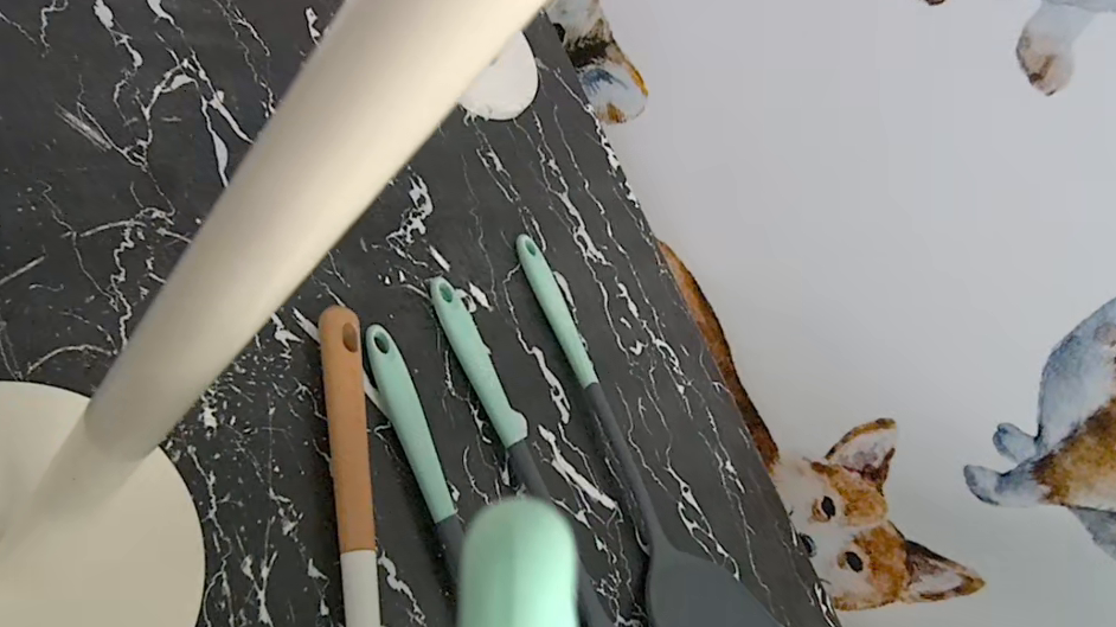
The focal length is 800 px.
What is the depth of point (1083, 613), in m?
0.576
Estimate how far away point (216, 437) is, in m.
0.366
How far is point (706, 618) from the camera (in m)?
0.513
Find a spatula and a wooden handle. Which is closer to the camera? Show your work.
Spatula: pixel (706, 615), depth: about 51.3 cm
Wooden handle: pixel (342, 333), depth: about 41.4 cm
Comparison: 41.4 < 51.3
Answer: wooden handle
